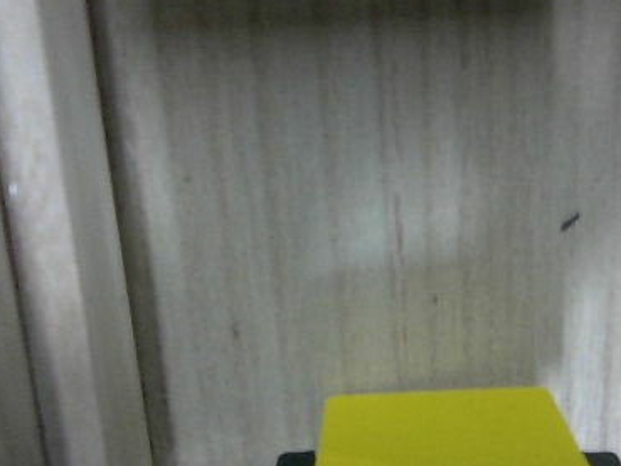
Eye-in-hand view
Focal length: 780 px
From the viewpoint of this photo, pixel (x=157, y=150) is 6 inches away.
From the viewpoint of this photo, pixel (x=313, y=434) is 7 inches away.
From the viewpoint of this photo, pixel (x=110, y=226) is 6 inches away.
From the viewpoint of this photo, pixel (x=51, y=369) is 5 inches away.
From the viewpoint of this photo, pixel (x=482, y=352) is 7 inches away.
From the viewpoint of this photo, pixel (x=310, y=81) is 6 inches away.
